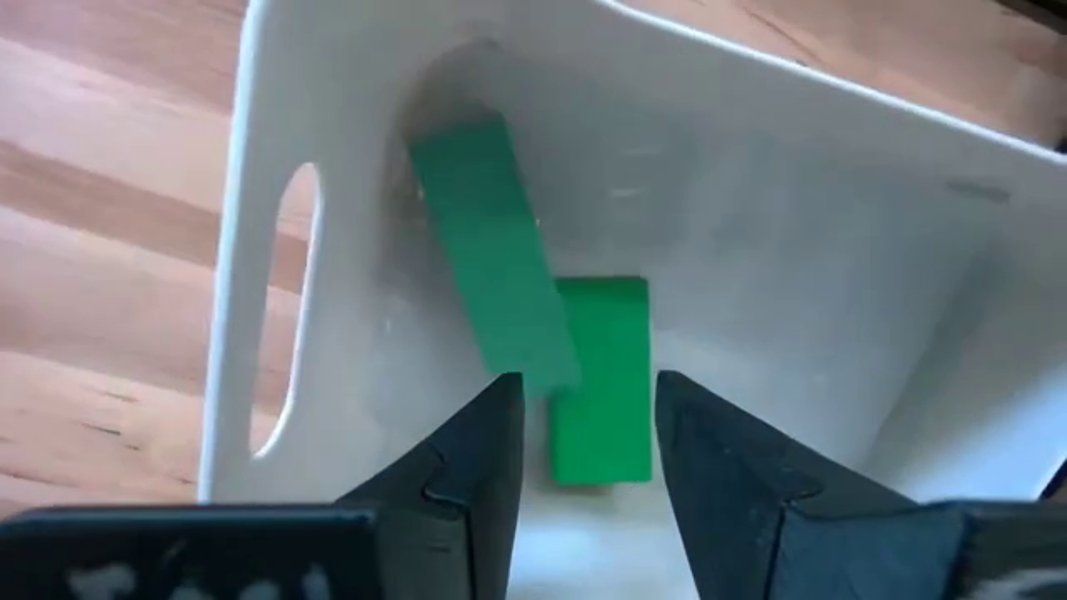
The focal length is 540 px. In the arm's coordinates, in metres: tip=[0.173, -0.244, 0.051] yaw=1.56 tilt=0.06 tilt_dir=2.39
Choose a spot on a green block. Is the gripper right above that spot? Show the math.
Green block: pixel (602, 410)
Going straight down, the gripper lands at: (573, 314)
Gap right in the picture ≈ 0.008 m
Gap up in the picture ≈ -0.029 m
Picture right, in the arm's axes = (cos(yaw), sin(yaw)) = (cos(1.56), sin(1.56)) = (0.011, 1.000)
Picture up, in the arm's axes = (-sin(yaw), cos(yaw)) = (-1.000, 0.011)
Move = gap right × picture right + gap up × picture up = 0.008 × (0.011, 1.000) + (-0.029) × (-1.000, 0.011) = (0.029, 0.008) m
New position = tip + move = (0.173, -0.244) + (0.029, 0.008) = (0.202, -0.236) m
Length of the move = √(0.029² + 0.008²) = 0.030 m
Lined up (within 0.02 m)? 0.030 ≥ 0.02, so no
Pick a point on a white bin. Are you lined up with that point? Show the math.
White bin: pixel (836, 224)
Going straight down, the gripper lands at: (573, 314)
Gap right in the picture ≈ 0.081 m
Gap up in the picture ≈ 0.024 m
Picture right, in the arm's axes = (cos(yaw), sin(yaw)) = (cos(1.56), sin(1.56)) = (0.011, 1.000)
Picture up, in the arm's axes = (-sin(yaw), cos(yaw)) = (-1.000, 0.011)
Move = gap right × picture right + gap up × picture up = 0.081 × (0.011, 1.000) + 0.024 × (-1.000, 0.011) = (-0.023, 0.081) m
New position = tip + move = (0.173, -0.244) + (-0.023, 0.081) = (0.150, -0.163) m
Length of the move = √((-0.023)² + 0.081²) = 0.084 m
Lined up (within 0.02 m)? 0.084 ≥ 0.02, so no
